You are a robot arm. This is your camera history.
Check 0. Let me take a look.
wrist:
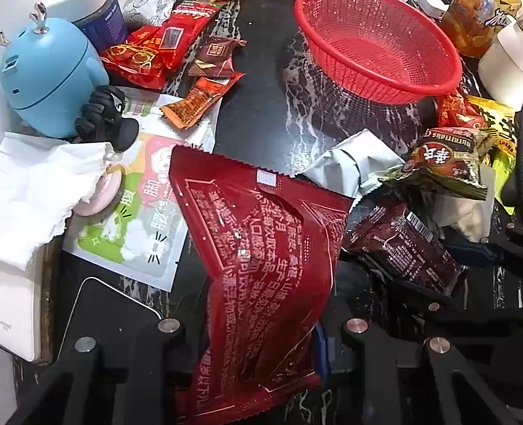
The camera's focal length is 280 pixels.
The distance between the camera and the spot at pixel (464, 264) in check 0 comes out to 17.1 centimeters.
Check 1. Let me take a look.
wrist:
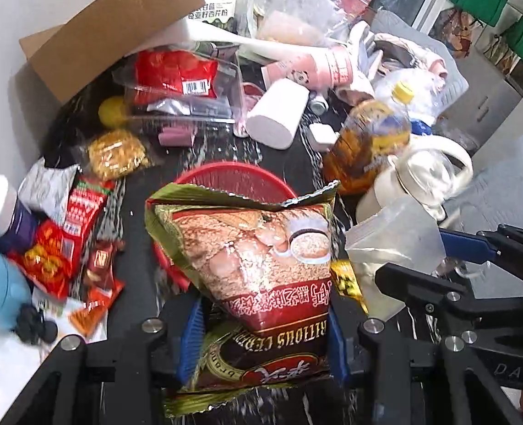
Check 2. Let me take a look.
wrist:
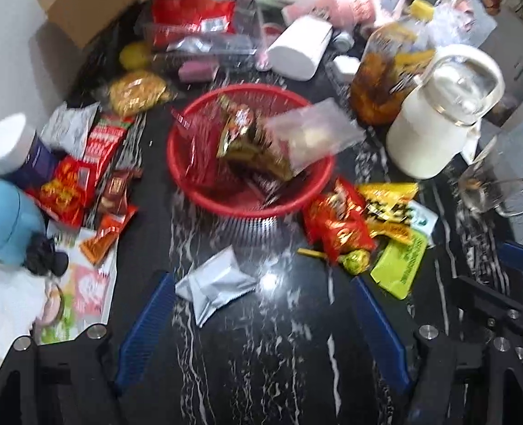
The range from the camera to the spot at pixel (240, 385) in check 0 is 8.9 centimeters.
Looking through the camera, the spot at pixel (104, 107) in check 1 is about 37.7 centimeters away.
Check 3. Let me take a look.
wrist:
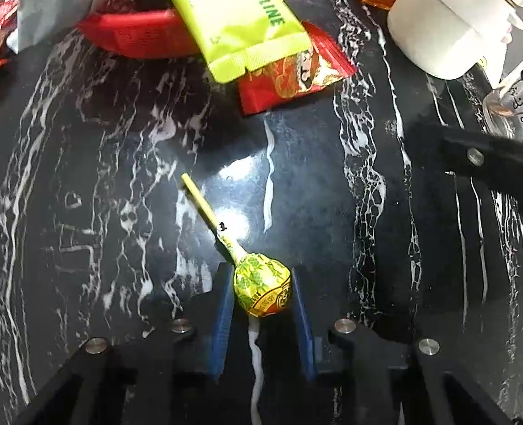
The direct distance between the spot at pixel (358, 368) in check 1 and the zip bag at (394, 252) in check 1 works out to 10.3 centimeters.
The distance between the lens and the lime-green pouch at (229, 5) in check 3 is 9.8 centimeters.
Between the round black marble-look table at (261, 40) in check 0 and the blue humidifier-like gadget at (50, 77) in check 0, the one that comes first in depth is the blue humidifier-like gadget.
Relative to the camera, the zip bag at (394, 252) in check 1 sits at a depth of 15.4 centimeters.
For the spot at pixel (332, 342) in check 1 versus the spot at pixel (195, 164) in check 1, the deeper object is the spot at pixel (195, 164) in check 1.
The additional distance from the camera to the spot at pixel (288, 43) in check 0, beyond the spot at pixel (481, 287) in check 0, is 6.8 centimeters.
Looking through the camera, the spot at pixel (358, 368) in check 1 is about 6.7 centimeters away.
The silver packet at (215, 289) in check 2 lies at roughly 24.9 centimeters from the camera.
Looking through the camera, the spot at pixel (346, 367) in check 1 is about 6.9 centimeters away.
